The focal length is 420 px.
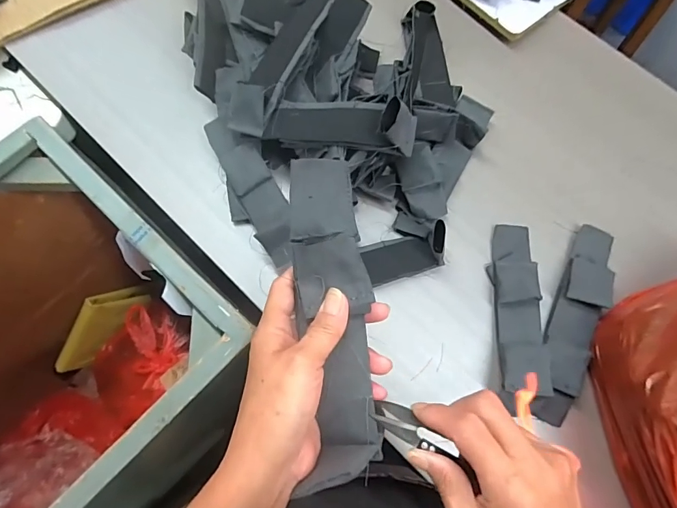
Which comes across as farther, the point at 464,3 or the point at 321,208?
the point at 464,3

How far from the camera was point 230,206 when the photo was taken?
1.672 feet

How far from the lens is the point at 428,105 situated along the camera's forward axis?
0.50 m

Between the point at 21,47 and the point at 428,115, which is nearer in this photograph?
the point at 428,115

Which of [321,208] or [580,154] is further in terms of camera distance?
[580,154]

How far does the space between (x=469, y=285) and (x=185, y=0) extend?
1.804 ft

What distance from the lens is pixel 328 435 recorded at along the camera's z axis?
0.858ft

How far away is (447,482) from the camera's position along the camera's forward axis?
23.8 centimetres

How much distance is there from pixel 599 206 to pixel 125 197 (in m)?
0.60

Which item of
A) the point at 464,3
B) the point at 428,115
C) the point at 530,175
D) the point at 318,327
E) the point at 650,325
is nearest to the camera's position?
the point at 318,327

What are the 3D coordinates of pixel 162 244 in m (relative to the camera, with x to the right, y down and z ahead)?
(-0.215, -0.012, 0.511)

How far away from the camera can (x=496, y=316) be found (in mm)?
472

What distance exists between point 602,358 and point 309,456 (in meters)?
0.35

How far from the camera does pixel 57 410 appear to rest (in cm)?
116.7

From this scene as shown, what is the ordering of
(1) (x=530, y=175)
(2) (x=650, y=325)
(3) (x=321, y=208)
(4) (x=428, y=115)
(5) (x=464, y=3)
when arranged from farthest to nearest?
(5) (x=464, y=3)
(1) (x=530, y=175)
(4) (x=428, y=115)
(2) (x=650, y=325)
(3) (x=321, y=208)

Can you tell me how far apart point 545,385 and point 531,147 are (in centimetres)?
31.8

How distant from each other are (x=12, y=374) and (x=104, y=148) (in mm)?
723

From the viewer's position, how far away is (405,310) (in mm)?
485

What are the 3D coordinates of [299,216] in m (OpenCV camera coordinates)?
(-0.026, -0.025, 0.281)

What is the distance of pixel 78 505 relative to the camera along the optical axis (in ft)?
1.41

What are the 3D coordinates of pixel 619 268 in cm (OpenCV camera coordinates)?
(33.5, 1.7, 50.0)

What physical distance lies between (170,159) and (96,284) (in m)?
0.55

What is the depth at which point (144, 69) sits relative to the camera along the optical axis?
22.56 inches
